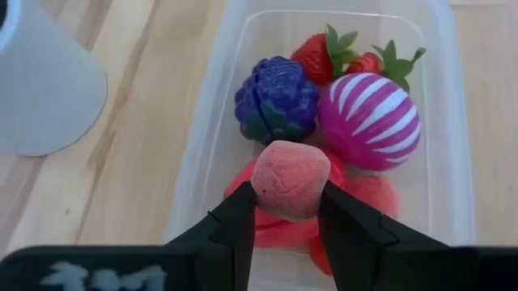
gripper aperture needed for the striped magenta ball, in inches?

About 2.0 inches

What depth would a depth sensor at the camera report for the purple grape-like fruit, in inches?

About 5.3 inches

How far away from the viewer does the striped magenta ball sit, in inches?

About 4.7 inches

